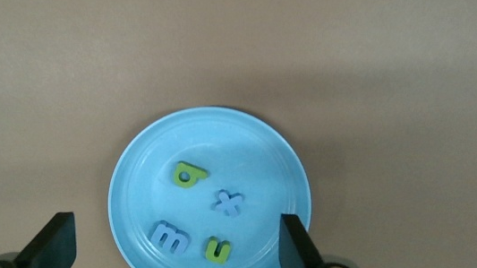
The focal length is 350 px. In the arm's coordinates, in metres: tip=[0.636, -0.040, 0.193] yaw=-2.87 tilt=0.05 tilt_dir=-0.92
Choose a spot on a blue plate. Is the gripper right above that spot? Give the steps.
Blue plate: pixel (205, 182)
Going straight down, the gripper lands at: (192, 153)
Gap right in the picture ≈ 0.013 m
Gap up in the picture ≈ -0.032 m
Picture right, in the arm's axes = (cos(yaw), sin(yaw)) = (cos(-2.87), sin(-2.87)) = (-0.963, -0.268)
Picture up, in the arm's axes = (-sin(yaw), cos(yaw)) = (0.268, -0.963)
Move = gap right × picture right + gap up × picture up = 0.013 × (-0.963, -0.268) + (-0.032) × (0.268, -0.963) = (-0.021, 0.027) m
Goal = tip + move = (0.636, -0.040) + (-0.021, 0.027) = (0.615, -0.013) m
Distance to move = √((-0.021)² + 0.027²) = 0.034 m
Lined up (within 0.02 m)? 0.034 ≥ 0.02, so no
